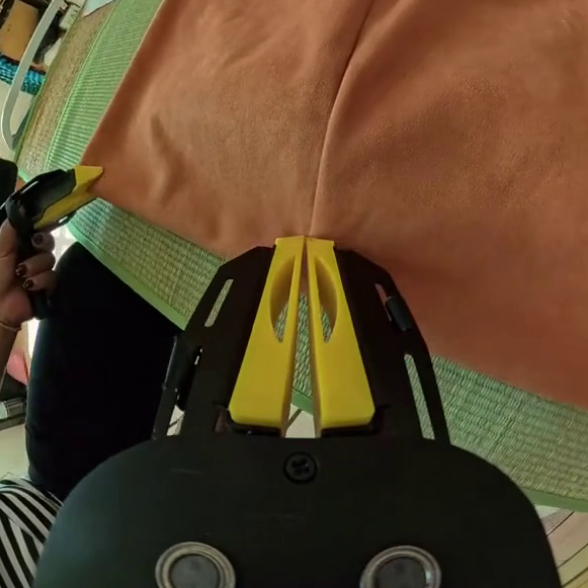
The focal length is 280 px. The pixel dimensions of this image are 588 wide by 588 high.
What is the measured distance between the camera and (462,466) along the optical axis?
0.048 metres

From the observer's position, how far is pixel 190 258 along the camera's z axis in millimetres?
257

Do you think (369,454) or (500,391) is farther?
(500,391)

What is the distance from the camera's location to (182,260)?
261 millimetres

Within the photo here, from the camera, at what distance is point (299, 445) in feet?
0.175

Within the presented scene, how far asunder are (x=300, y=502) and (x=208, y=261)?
0.228 meters

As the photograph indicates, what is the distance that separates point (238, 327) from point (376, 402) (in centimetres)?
4.3

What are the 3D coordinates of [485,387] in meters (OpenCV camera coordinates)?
(0.137, 0.073, 0.175)

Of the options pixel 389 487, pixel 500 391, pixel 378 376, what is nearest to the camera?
pixel 389 487

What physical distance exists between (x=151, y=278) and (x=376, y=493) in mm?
289

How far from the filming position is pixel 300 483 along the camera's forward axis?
4.8 centimetres

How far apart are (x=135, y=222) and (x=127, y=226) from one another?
1.6 centimetres

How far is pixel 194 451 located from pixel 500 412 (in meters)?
0.218

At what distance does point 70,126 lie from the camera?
373 mm

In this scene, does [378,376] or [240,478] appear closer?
[240,478]

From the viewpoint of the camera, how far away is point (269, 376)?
7.2cm

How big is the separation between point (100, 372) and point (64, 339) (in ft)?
0.197

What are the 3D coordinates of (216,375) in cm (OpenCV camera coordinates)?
(-2.0, 2.2, 7.1)

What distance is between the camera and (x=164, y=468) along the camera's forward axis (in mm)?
49

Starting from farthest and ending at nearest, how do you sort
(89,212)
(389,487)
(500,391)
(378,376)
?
(89,212) > (500,391) > (378,376) > (389,487)

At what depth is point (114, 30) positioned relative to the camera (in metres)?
0.316

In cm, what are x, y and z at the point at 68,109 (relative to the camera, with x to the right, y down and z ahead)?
(-46.4, -34.4, 38.1)
